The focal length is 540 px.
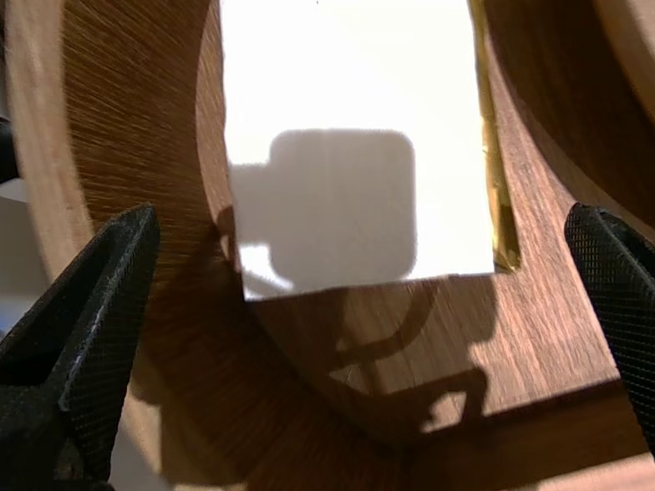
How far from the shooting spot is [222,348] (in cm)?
22.3

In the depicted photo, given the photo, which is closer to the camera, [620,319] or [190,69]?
[620,319]

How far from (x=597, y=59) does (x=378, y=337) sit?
6.04 inches

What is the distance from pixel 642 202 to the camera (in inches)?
9.08

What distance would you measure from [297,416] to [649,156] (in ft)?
0.604

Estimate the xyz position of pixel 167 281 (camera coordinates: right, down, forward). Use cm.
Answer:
(-6.2, 1.4, 20.6)

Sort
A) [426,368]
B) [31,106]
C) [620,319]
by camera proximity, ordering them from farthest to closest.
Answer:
1. [426,368]
2. [31,106]
3. [620,319]

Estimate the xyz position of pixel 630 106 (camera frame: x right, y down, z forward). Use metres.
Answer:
(0.127, -0.058, 0.229)

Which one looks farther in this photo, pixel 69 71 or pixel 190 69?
pixel 190 69

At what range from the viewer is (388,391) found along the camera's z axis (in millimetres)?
251

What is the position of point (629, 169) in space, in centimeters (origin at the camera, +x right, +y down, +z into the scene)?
(12.7, -3.2, 23.1)

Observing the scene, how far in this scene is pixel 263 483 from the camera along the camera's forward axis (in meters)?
0.186

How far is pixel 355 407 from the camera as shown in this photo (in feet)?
0.827

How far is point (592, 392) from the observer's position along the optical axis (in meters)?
0.229

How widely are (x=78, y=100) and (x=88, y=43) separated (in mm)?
23

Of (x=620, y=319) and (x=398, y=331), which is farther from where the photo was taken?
(x=398, y=331)

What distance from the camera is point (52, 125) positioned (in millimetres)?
181

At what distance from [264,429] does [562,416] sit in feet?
0.401

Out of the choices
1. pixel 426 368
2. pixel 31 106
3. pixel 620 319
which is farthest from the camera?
pixel 426 368

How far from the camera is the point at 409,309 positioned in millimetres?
248

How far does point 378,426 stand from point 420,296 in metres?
0.063

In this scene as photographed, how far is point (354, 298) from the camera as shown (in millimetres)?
254

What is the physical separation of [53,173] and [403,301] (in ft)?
0.502
